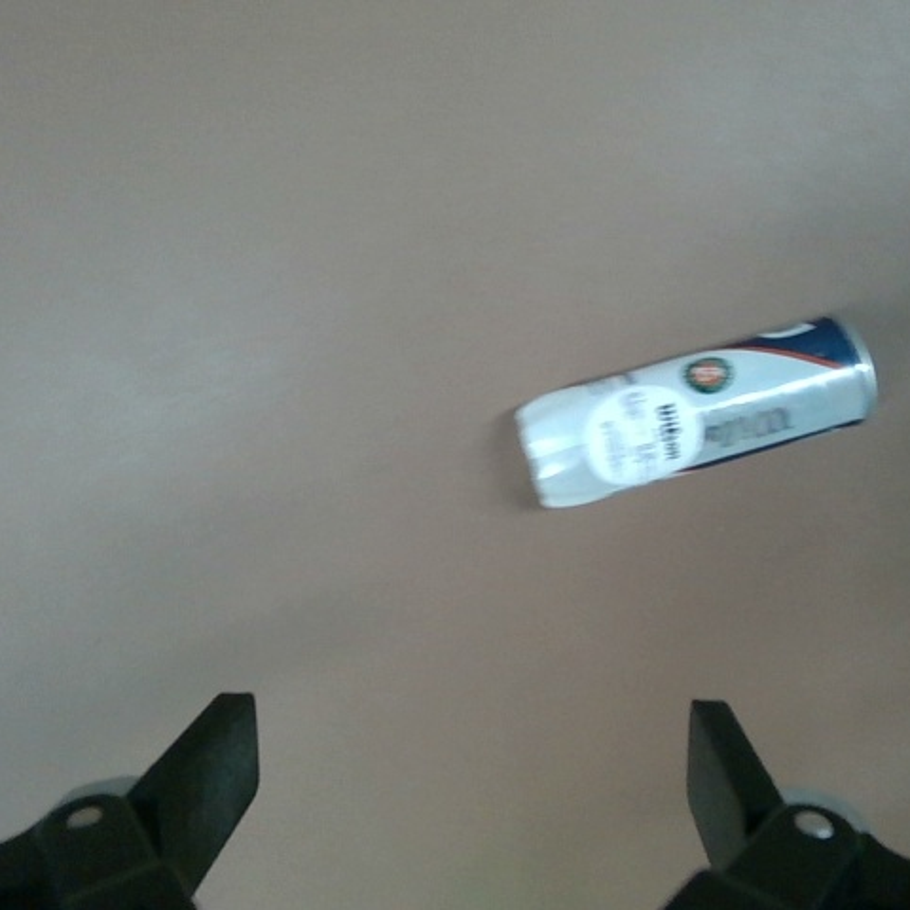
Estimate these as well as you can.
In the image from the wrist camera, what shift lines the gripper up on the can @ (x=679, y=416)? Measure in cm. Answer in a sentence.

The offset is 10.6 centimeters to the right and 6.6 centimeters up.

